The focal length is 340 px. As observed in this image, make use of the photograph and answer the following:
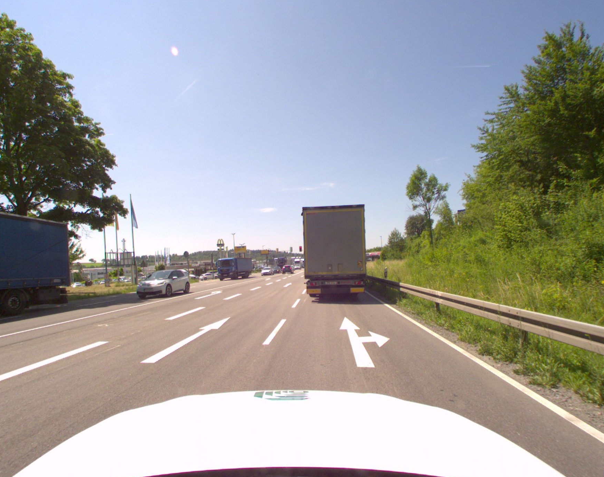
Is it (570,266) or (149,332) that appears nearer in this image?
(149,332)

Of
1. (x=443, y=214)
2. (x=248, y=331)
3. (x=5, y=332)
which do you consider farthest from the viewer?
(x=443, y=214)

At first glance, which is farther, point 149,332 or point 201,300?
point 201,300

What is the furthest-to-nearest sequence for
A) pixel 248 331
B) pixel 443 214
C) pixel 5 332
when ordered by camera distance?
pixel 443 214 → pixel 5 332 → pixel 248 331

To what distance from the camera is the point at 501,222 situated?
763 inches

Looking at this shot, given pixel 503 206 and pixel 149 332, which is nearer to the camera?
pixel 149 332

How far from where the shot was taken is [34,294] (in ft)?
44.6

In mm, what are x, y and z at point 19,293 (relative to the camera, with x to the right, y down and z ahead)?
(-11699, 2228, 12864)

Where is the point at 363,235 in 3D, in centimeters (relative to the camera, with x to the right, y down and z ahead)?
(241, -7, 1377)

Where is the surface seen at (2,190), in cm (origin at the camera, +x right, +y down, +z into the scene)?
(-1757, -280, 1862)

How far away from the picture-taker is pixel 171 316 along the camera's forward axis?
34.2ft

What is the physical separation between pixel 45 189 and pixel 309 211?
2000 cm

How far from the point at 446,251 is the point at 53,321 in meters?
23.8

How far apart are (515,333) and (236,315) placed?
7.44m

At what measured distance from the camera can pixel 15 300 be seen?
12557mm

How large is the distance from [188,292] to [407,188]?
21.7 m

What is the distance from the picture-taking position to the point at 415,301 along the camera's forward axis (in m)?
12.0

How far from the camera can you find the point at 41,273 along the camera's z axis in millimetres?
13901

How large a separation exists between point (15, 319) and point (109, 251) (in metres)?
32.2

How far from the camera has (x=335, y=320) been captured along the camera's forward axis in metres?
9.26

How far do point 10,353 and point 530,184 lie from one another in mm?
34108

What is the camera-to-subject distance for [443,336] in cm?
708

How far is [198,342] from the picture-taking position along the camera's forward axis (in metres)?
6.67
